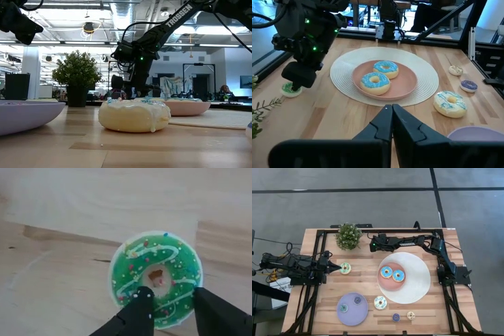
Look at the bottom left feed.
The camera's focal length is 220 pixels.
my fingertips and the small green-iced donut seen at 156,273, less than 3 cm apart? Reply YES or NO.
YES
